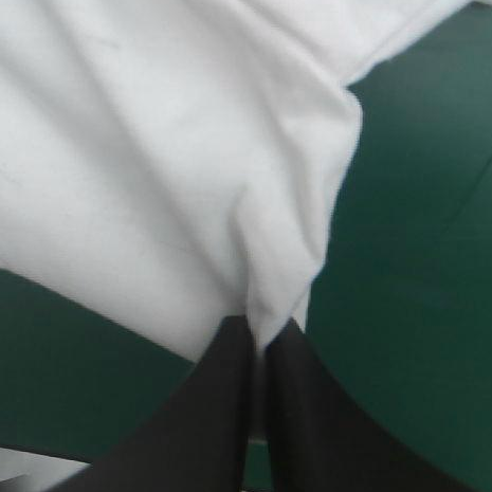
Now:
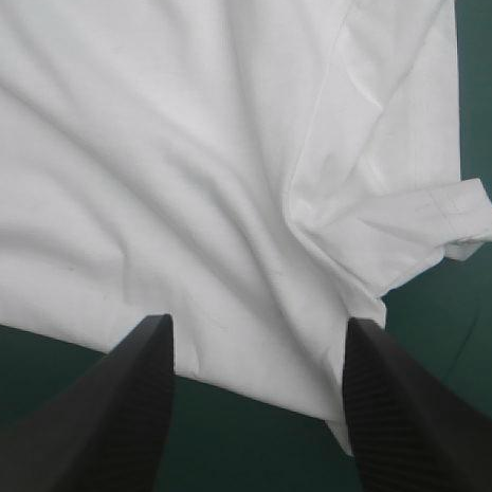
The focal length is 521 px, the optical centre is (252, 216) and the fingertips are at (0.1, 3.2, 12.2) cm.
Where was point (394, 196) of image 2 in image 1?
out of view
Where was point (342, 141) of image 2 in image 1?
out of view
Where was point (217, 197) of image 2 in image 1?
out of view
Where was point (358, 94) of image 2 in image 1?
out of view
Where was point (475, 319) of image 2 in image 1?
out of view
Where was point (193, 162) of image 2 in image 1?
out of view
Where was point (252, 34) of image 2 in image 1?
out of view
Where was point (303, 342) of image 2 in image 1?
[178, 199]
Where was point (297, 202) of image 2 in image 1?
out of view
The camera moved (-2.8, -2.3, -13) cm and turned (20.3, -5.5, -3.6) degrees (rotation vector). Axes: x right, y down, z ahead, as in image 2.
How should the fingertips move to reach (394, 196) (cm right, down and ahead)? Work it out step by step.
In image 1: out of view, so can't triangulate
Depth by eye ≈ 23.6 cm
Right of the camera = (x − centre x) × depth ÷ focal length = (394 − 252) × 23.6 ÷ 521 = 6.4 cm
Down from the camera = (y − centre y) × depth ÷ focal length = (196 − 216) × 23.6 ÷ 521 = -0.9 cm
Offset = (right, down, depth) − fingertips = (6.4, -0.9, 23.6) − (0.1, 3.2, 12.2) = (6.3, -4.1, 11.4) cm
Would closing now pinch that exact spot? no
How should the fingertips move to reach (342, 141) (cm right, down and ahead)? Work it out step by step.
In image 1: out of view, so can't triangulate
Depth by eye ≈ 25.3 cm
Right of the camera = (x − centre x) × depth ÷ focal length = (342 − 252) × 25.3 ÷ 521 = 4.4 cm
Down from the camera = (y − centre y) × depth ÷ focal length = (141 − 216) × 25.3 ÷ 521 = -3.6 cm
Offset = (right, down, depth) − fingertips = (4.4, -3.6, 25.3) − (0.1, 3.2, 12.2) = (4.3, -6.8, 13.1) cm
Would closing now pinch that exact spot? no
